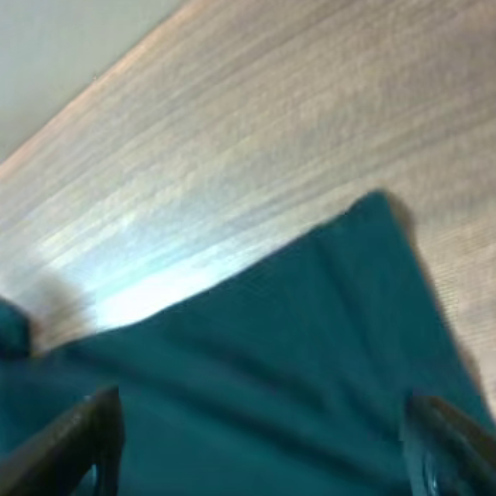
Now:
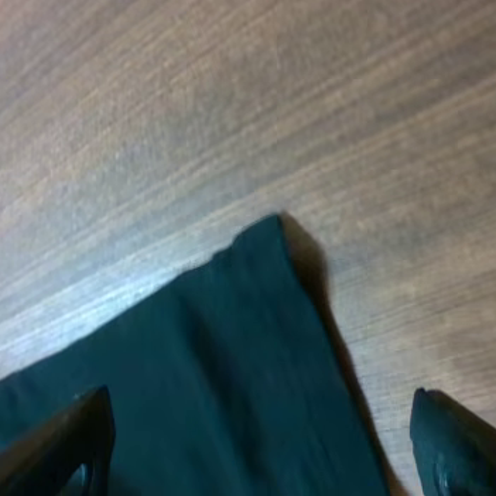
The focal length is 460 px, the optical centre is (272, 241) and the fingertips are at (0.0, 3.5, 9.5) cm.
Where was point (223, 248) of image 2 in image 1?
[342, 212]
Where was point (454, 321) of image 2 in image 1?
[495, 249]
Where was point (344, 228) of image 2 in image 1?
[425, 197]
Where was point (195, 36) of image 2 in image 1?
[318, 77]
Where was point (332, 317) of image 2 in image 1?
[418, 250]
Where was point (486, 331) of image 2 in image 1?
out of view
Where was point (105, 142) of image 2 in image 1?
[246, 146]
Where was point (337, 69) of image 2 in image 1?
[420, 102]
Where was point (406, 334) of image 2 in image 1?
[465, 259]
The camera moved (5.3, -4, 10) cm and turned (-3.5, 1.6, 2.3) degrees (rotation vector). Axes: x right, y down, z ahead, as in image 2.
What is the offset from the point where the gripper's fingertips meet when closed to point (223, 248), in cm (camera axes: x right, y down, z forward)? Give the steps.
In image 1: (342, 212)
Lens distortion: small
Corrected for the turn = (342, 212) rotated by (3.5, -1.6, -2.3) degrees = (327, 181)
Shift in x = 327 - 223 = 104 px
Pixels from centre = 327 - 272 = 55 px
Depth = (focal length * move right - pixels from centre * move ahead) / shift = (460 * 5.3 - 55 * 10) / 104 = (2438 - 550) / 104 = 1888 / 104 = 18.2 cm
Right of the camera = (x - centre x) * depth / focal length = (223 - 272) * 18.2 / 460 = -1.9 cm
Down from the camera = (y - centre y) * depth / focal length = (248 - 241) * 18.2 / 460 = 0.3 cm
From the fingertips = (right, down, depth) - fingertips = (-1.9, 0.3, 18.2) - (0.0, 3.5, 9.5) = (-1.9, -3.2, 8.7) cm
Between the fingers? no
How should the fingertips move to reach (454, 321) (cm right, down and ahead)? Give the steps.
In image 1: (495, 249)
Lens distortion: small
Corrected for the turn = (495, 249) rotated by (3.5, -1.6, -2.3) degrees = (479, 212)
Shift in y = 212 - 321 = -109 px
Pixels from centre = 212 - 241 = -29 px
Depth = (focal length * move down - pixels from centre * move ahead) / shift = (460 * (-4) - (-29) * 10) / (-109) = (-1840 - (-290)) / (-109) = -1550 / (-109) = 14.2 cm
Right of the camera = (x - centre x) * depth / focal length = (454 - 272) * 14.2 / 460 = 5.6 cm
Down from the camera = (y - centre y) * depth / focal length = (321 - 241) * 14.2 / 460 = 2.5 cm
From the fingertips = (right, down, depth) - fingertips = (5.6, 2.5, 14.2) - (0.0, 3.5, 9.5) = (5.6, -1.0, 4.7) cm
Between the fingers? no
